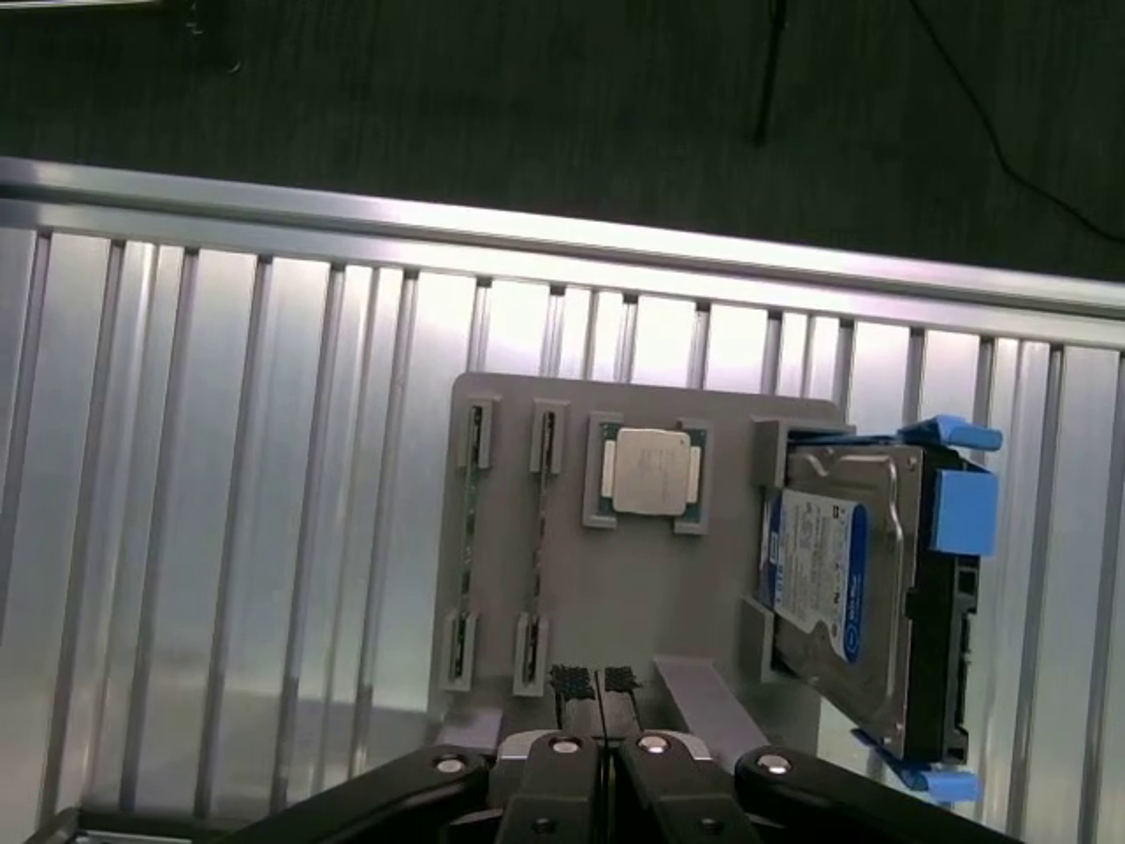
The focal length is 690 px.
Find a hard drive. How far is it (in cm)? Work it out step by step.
Pixel: (869, 593)
Edges: (857, 724), (886, 444)
Apparent size = √((886 − 857)² + (724 − 444)²) = 281 px
Real size ≈ 10.0 cm
Depth = focal length × real size ÷ apparent size = 690 × 10.0 ÷ 281 = 24.6 cm
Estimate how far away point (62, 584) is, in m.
0.364
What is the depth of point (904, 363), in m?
0.379
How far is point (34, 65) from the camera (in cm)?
120.7
